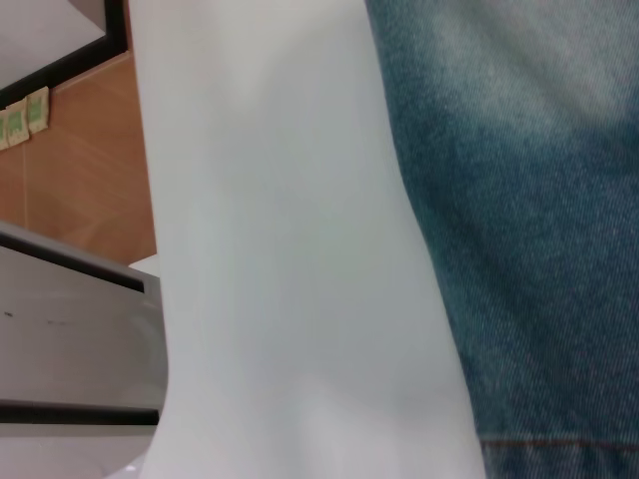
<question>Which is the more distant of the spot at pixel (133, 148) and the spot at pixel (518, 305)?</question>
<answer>That would be the spot at pixel (133, 148).</answer>
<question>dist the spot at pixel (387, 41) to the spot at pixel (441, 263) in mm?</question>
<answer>About 94 mm apart.</answer>
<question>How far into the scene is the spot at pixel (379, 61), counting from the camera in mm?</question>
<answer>252 mm from the camera.</answer>
